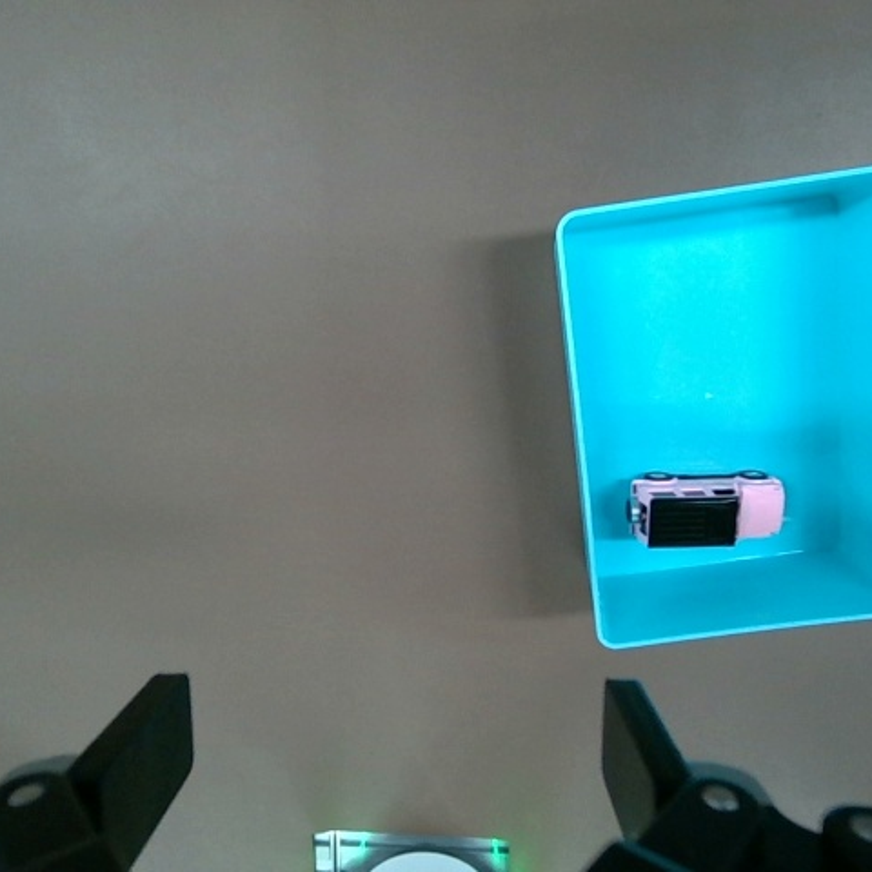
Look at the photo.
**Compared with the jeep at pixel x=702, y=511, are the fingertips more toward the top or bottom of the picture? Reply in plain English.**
The fingertips are nearer the bottom of the picture than the jeep at pixel x=702, y=511.

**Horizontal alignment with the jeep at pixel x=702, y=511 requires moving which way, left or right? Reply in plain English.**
Relative to the end effector, the jeep at pixel x=702, y=511 falls on the right.

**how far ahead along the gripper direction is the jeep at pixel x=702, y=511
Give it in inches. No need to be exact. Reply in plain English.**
Measured along the approach axis, the fingertips are short of the jeep at pixel x=702, y=511 by 15 in.

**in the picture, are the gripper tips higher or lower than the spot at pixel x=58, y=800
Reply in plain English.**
In the picture, the gripper tips appear higher than the spot at pixel x=58, y=800.

